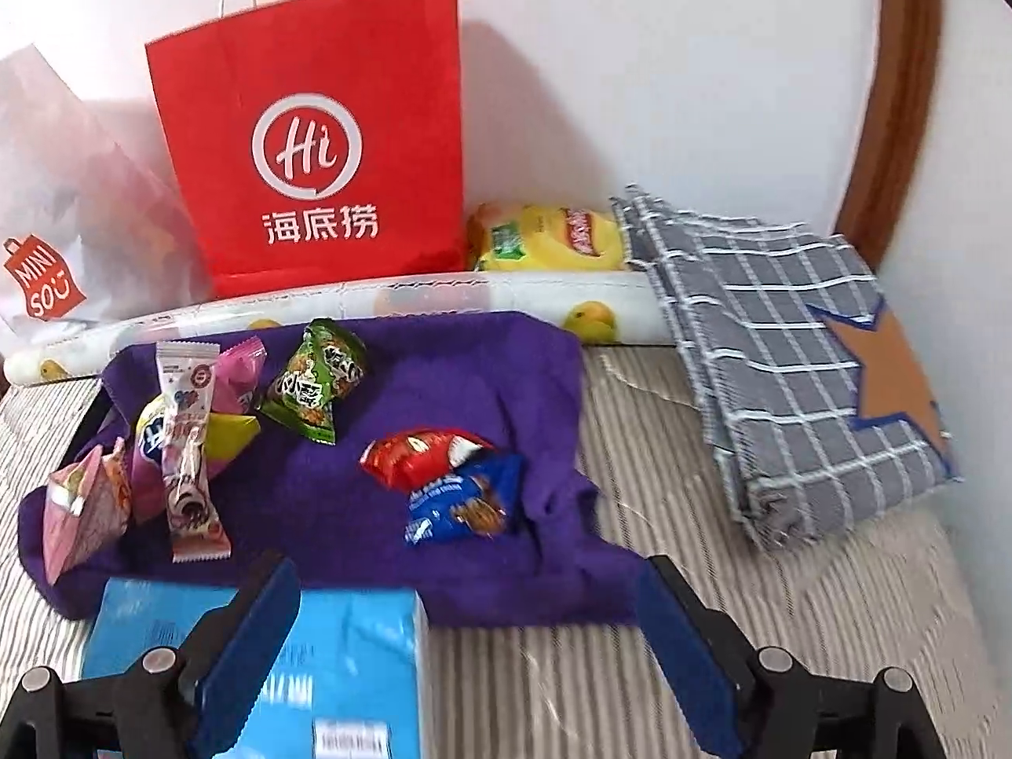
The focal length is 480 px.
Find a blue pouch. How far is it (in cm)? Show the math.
Pixel: (472, 500)
Edge pixels: (409, 502), (519, 491)
Size in pixels = √((519 - 409)² + (502 - 491)²) = 111 px
True size ≈ 5.8 cm
Distance = focal length · true size / size in pixels = 480 · 5.8 / 111 = 25.1 cm
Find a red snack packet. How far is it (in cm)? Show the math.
Pixel: (406, 461)
Edge pixels: (374, 476), (464, 431)
Size in pixels = √((464 - 374)² + (476 - 431)²) = 101 px
True size ≈ 5.4 cm
Distance = focal length · true size / size in pixels = 480 · 5.4 / 101 = 25.7 cm
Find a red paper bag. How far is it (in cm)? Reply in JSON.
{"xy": [310, 117], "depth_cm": 26.8}
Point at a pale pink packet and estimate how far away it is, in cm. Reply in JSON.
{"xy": [184, 365], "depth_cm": 22.5}
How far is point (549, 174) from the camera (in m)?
0.41
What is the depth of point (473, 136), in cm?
38.5
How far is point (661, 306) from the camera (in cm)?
34.3
